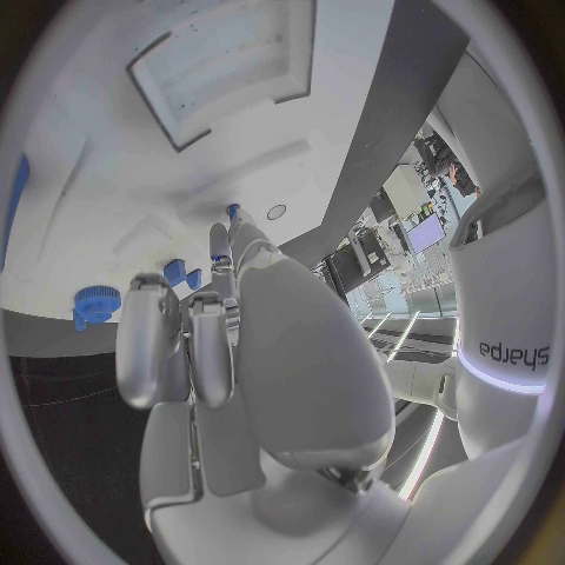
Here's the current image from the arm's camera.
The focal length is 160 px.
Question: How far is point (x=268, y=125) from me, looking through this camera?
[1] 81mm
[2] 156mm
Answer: 1

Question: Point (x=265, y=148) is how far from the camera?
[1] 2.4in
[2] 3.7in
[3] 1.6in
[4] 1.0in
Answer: 2

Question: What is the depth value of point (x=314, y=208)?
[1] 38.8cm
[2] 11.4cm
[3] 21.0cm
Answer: 3

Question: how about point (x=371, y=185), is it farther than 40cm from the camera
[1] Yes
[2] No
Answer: 2

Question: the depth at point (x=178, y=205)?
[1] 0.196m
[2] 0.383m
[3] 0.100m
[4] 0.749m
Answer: 3

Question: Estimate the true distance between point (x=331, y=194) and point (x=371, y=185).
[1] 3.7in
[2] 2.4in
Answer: 1

